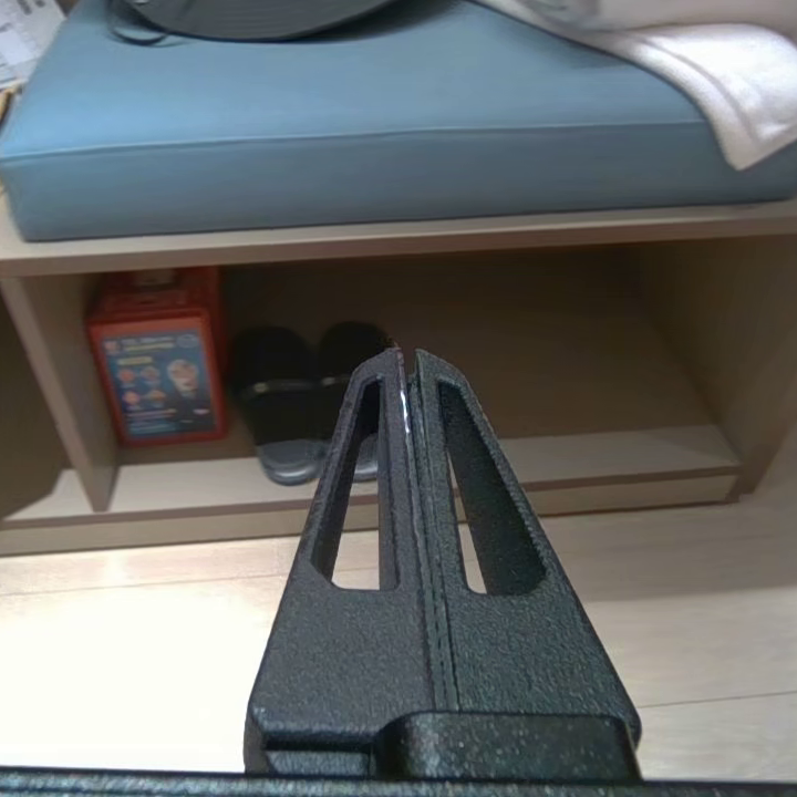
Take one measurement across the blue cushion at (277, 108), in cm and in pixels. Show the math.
Physical span ≈ 56.9 cm
Opposite edges: (8, 123), (673, 87)
Apparent span = √((673 - 8)² + (123 - 87)²) = 666 px
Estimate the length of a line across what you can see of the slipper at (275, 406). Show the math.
Physical span ≈ 9.9 cm
Opposite edges: (241, 412), (316, 399)
Apparent span = √((316 - 241)² + (412 - 399)²) = 76 px
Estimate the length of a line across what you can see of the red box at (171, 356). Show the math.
Physical span ≈ 13.7 cm
Opposite edges: (97, 362), (216, 353)
Apparent span = √((216 - 97)² + (362 - 353)²) = 119 px
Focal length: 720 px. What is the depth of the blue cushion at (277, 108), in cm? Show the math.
Distance from the camera = focal length · physical span / apparent span = 720 · 56.9 / 666 = 61.5 cm
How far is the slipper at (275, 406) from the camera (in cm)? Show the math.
Distance from the camera = focal length · physical span / apparent span = 720 · 9.9 / 76 = 93.8 cm
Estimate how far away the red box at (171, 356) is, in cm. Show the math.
Distance from the camera = focal length · physical span / apparent span = 720 · 13.7 / 119 = 82.9 cm
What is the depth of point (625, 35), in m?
0.65
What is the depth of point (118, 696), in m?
0.77
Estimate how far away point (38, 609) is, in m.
0.85
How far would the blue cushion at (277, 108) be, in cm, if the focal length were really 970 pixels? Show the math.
Distance from the camera = focal length · physical span / apparent span = 970 · 56.9 / 666 = 82.9 cm
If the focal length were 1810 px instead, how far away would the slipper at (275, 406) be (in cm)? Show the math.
Distance from the camera = focal length · physical span / apparent span = 1810 · 9.9 / 76 = 235.8 cm
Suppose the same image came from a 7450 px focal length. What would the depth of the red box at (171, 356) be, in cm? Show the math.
Distance from the camera = focal length · physical span / apparent span = 7450 · 13.7 / 119 = 857.7 cm
